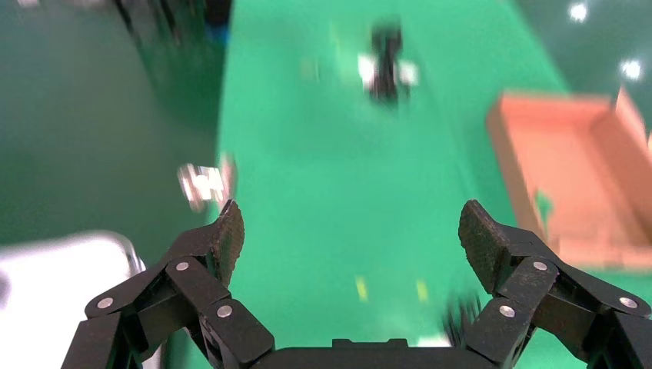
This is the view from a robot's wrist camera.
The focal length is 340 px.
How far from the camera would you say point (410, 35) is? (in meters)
0.583 m.
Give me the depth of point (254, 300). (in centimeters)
35.7 cm.
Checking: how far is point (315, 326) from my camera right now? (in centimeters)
34.7 cm.
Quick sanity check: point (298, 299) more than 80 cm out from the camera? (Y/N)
N.
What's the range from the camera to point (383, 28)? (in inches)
23.4 in.
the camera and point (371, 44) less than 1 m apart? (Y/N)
Y.
